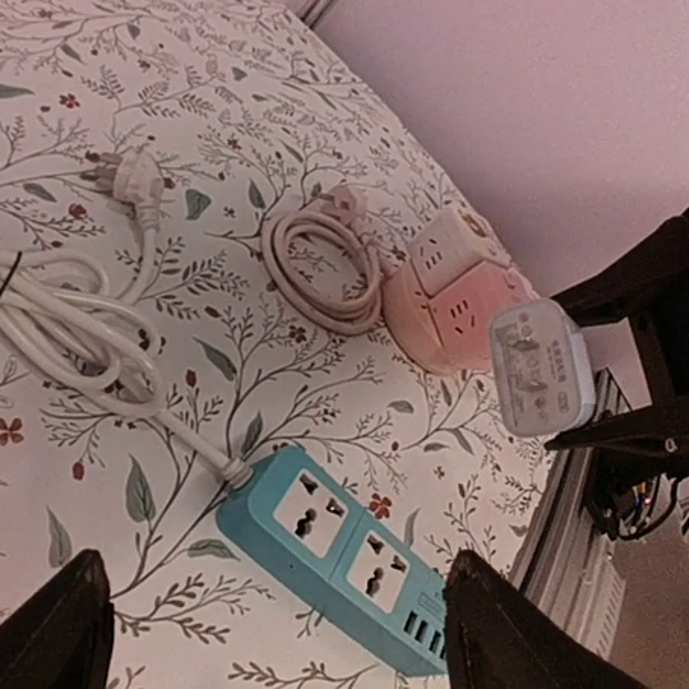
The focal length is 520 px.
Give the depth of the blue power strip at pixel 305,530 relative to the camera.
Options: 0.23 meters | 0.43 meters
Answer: 0.23 meters
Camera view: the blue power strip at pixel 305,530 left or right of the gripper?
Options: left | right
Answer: right
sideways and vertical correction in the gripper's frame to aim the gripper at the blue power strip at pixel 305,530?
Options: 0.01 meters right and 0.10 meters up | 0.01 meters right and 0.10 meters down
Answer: 0.01 meters right and 0.10 meters down
